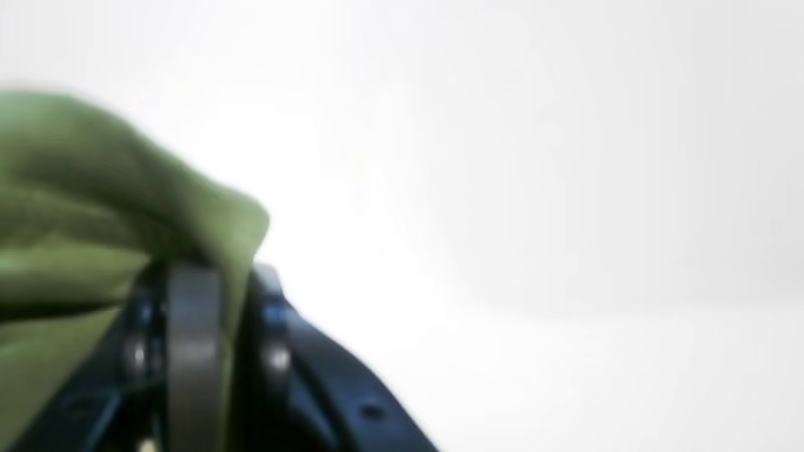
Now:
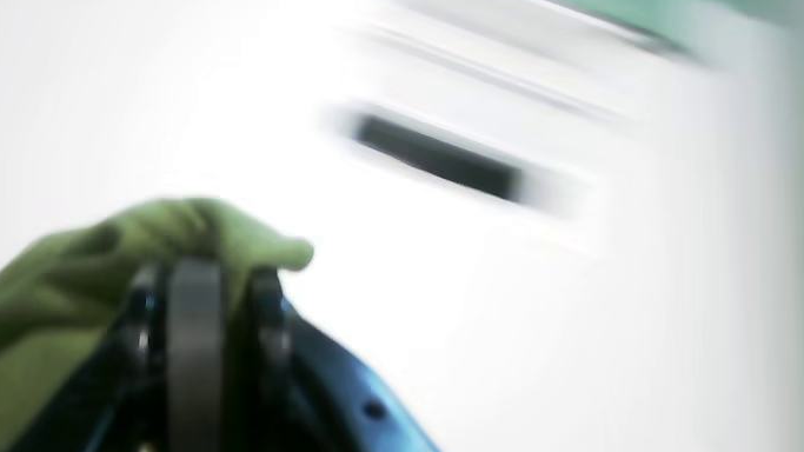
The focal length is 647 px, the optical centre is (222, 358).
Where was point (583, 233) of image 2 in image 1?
out of view
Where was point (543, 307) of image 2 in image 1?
out of view
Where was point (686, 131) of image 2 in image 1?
out of view
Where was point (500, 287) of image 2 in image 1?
out of view
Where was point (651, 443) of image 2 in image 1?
[723, 60]
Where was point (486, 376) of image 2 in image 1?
out of view
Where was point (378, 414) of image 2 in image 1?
on the gripper
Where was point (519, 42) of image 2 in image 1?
out of view
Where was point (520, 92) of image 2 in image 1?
out of view
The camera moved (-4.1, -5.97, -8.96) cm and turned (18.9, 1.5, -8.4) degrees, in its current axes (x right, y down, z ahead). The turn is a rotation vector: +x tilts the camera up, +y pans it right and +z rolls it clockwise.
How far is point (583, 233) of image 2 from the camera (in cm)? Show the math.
Match in image 1: out of view, so can't triangulate
Depth by eye ≈ 52.0 cm
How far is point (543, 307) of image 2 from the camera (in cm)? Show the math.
Match in image 1: out of view, so can't triangulate
Depth by eye ≈ 48.3 cm
